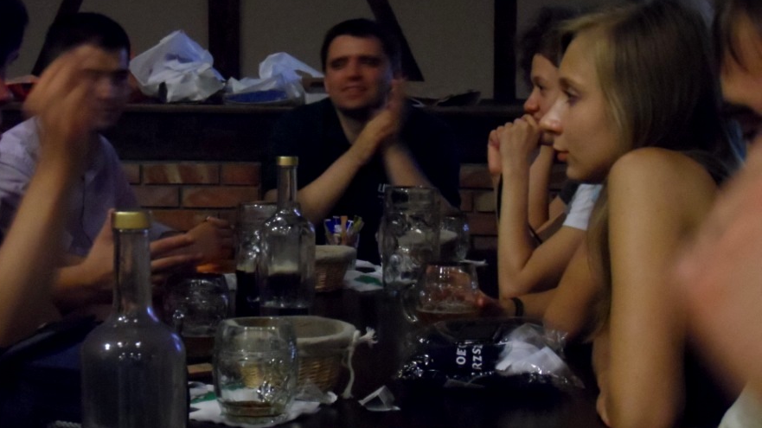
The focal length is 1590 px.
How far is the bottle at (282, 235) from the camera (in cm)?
258.2
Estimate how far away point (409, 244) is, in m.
2.889
